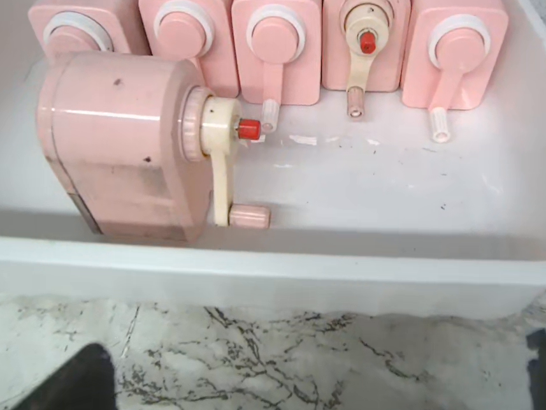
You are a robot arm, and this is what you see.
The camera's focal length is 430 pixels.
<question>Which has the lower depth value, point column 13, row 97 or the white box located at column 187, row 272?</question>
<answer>The white box located at column 187, row 272</answer>
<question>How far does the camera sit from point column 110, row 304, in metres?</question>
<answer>Approx. 0.231 m</answer>
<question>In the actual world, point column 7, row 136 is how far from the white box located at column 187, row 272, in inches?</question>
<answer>Approx. 8.2 in</answer>
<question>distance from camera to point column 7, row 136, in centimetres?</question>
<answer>Approx. 29.7 cm</answer>
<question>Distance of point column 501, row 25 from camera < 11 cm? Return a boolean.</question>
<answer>False</answer>
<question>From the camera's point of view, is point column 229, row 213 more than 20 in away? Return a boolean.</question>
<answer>False</answer>
